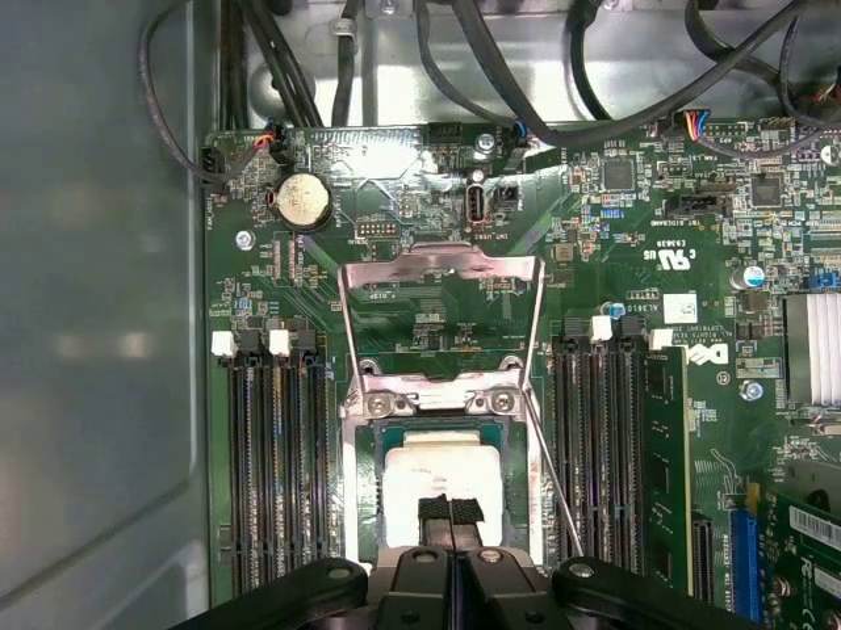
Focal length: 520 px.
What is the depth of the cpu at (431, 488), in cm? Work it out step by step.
Physical span: about 4.5 cm
Endpoints: (381, 488), (503, 488)
Span in pixels = 503 - 381 = 122 px
Distance = focal length * physical span / span in pixels = 520 * 4.5 / 122 = 19.2 cm
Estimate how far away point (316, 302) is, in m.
0.203
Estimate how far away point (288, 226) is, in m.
0.202
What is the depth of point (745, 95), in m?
0.217
